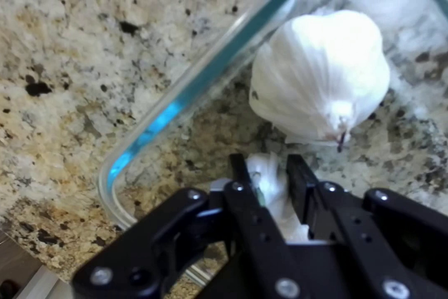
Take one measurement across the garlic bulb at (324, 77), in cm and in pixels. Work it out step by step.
Physical size ≈ 5.4 cm
Edges: (276, 31), (366, 117)
Apparent size = √((366 − 276)² + (117 − 31)²) = 124 px
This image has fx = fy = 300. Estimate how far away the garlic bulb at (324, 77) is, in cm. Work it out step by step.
Depth = focal length × physical size / apparent size = 300 × 5.4 / 124 = 13.1 cm
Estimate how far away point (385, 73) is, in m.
0.127
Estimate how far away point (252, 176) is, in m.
0.163
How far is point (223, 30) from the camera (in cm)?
16.3
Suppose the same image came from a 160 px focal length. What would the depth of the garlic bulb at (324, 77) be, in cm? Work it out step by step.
Depth = focal length × physical size / apparent size = 160 × 5.4 / 124 = 7.0 cm
